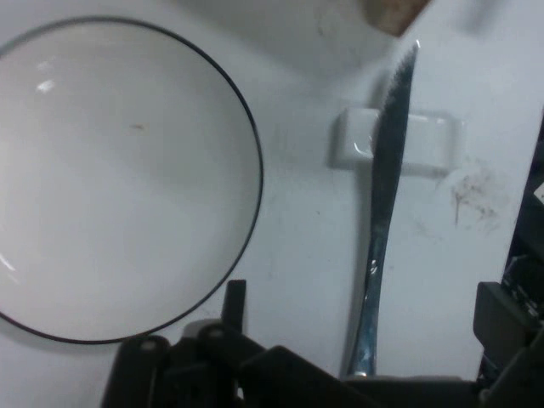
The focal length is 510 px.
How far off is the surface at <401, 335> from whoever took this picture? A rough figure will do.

~12 in

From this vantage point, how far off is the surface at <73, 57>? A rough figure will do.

~12 in

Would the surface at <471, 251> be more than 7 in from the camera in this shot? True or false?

true

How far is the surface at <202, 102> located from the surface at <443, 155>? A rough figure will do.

~6 in

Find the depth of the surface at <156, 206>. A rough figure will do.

~12 in

